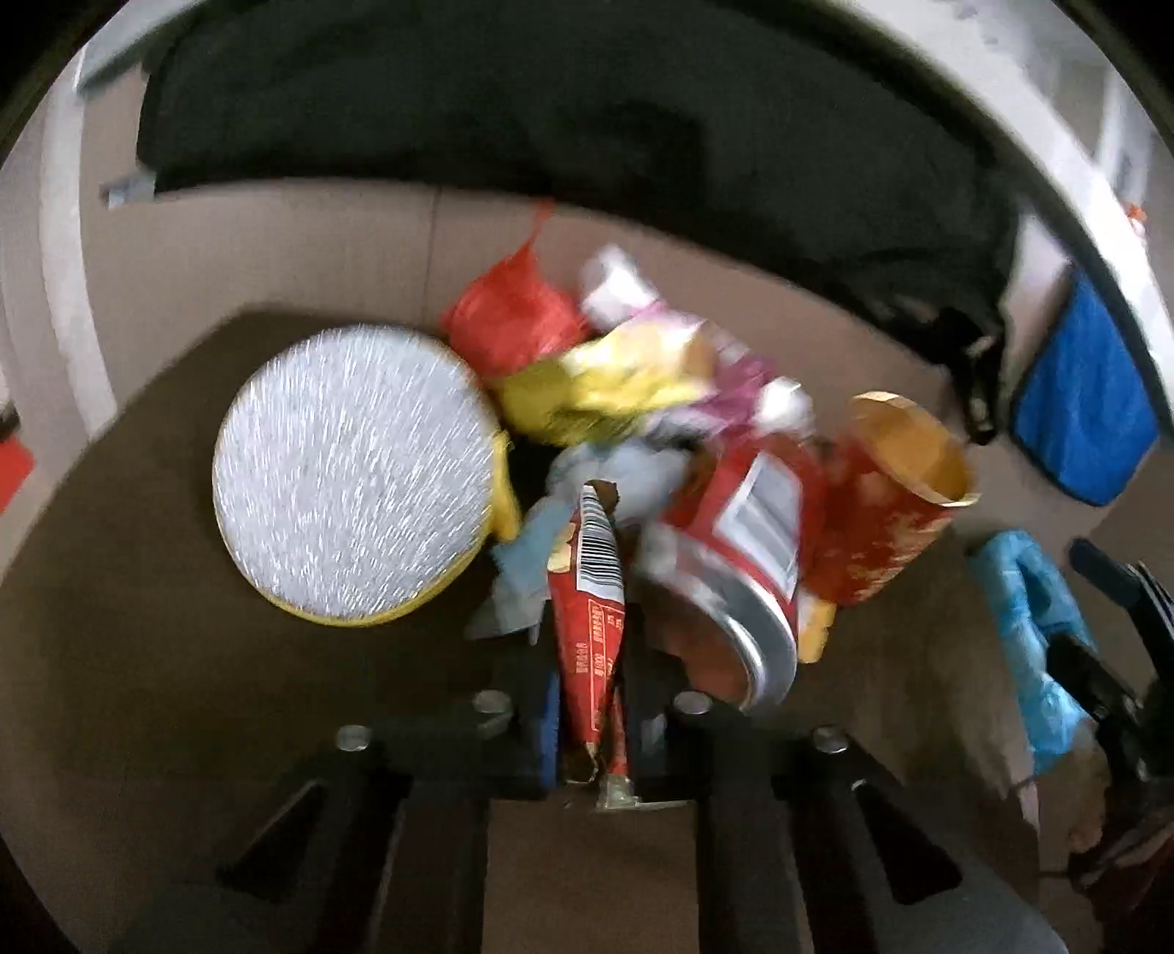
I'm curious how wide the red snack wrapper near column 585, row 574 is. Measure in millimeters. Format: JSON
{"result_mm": 15}
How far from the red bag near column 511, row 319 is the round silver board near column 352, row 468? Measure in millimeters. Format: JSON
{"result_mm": 90}
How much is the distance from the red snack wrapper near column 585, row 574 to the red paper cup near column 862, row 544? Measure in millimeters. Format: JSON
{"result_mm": 123}
